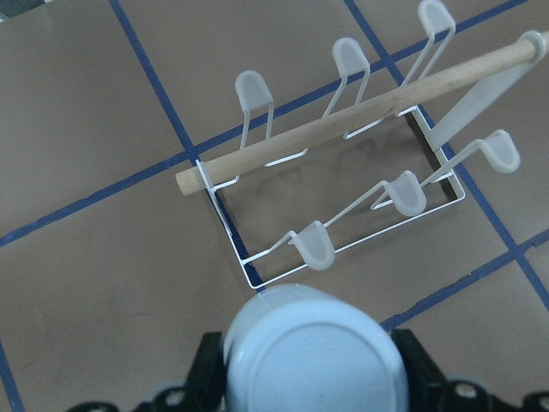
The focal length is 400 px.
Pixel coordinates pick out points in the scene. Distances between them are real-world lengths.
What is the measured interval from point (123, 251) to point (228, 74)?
0.215 metres

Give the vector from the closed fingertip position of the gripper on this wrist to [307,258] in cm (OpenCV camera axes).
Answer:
(0.7, -2.7, 7.3)

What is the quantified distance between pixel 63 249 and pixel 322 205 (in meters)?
0.257

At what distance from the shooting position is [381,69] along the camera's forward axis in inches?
17.26

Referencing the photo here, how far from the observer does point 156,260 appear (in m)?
0.386

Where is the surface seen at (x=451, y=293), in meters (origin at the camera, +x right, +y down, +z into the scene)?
(0.168, 0.084, 0.383)

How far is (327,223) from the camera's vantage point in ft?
1.289

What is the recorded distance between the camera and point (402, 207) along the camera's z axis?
0.239 metres

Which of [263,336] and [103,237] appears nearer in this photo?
[263,336]

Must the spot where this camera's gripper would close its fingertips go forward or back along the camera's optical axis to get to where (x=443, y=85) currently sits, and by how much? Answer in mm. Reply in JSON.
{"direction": "forward", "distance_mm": 78}

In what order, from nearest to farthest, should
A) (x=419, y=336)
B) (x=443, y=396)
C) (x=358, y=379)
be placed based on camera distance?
(x=443, y=396)
(x=358, y=379)
(x=419, y=336)

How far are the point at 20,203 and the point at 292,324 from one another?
374 millimetres

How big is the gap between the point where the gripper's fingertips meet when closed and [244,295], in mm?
225

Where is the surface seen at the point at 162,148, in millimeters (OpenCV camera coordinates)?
(-117, -60, 412)

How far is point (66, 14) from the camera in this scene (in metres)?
0.448

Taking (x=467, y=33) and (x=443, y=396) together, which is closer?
(x=443, y=396)

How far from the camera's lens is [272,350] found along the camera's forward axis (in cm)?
13.1

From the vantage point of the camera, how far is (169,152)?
41.1cm

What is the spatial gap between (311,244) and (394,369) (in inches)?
4.33

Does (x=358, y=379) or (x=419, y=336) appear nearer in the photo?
(x=358, y=379)

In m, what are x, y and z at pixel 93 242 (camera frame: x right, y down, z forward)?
(-0.178, 0.036, 0.389)

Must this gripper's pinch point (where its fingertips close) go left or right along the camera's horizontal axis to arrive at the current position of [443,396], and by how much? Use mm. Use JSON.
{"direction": "right", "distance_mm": 33}

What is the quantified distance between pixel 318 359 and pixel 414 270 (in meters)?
0.283

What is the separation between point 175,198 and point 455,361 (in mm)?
309

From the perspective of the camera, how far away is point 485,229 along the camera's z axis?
39.8 centimetres

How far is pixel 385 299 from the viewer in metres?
0.381

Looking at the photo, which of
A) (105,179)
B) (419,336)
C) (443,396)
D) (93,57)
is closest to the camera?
(443,396)
